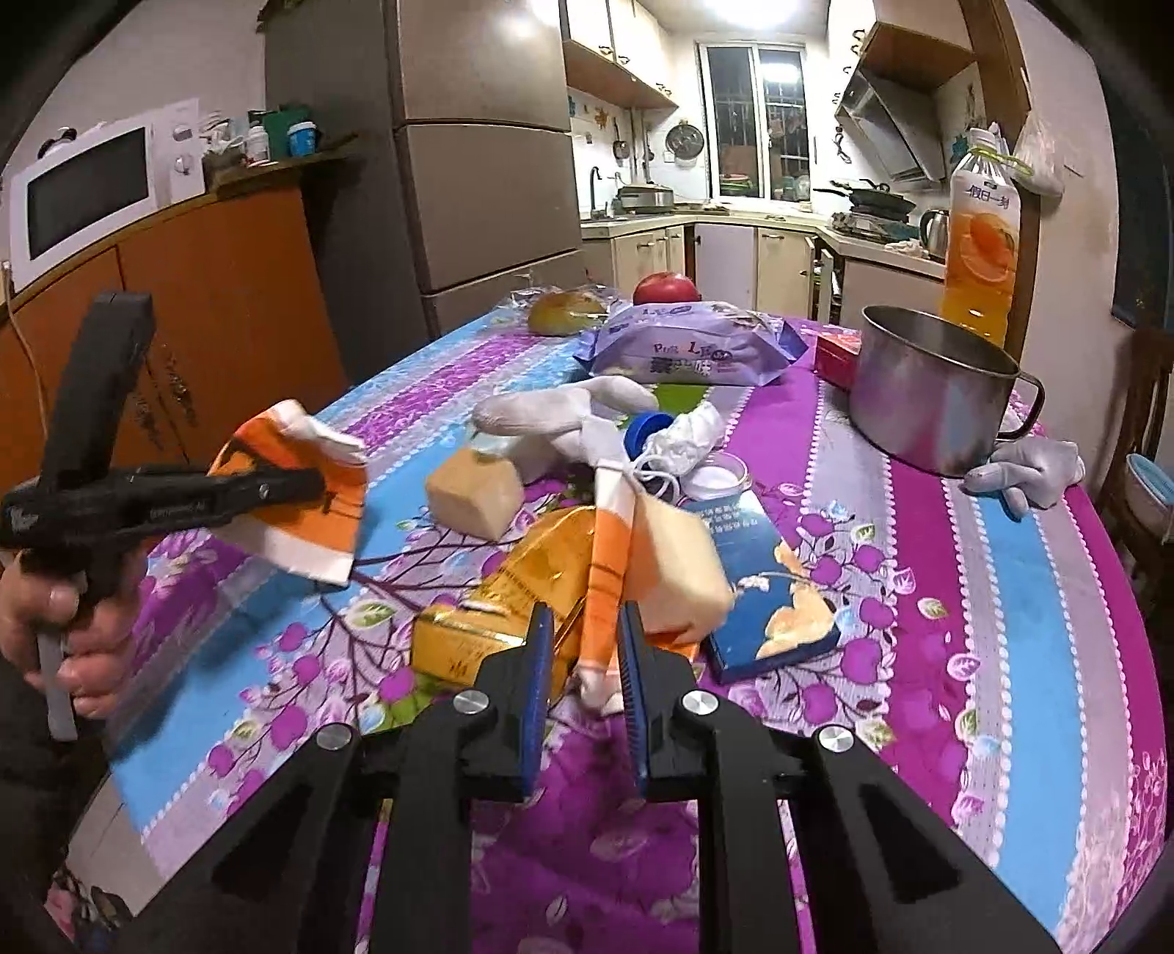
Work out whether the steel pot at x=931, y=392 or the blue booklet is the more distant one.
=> The steel pot
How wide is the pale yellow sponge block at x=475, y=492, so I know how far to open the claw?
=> About 2.2 inches
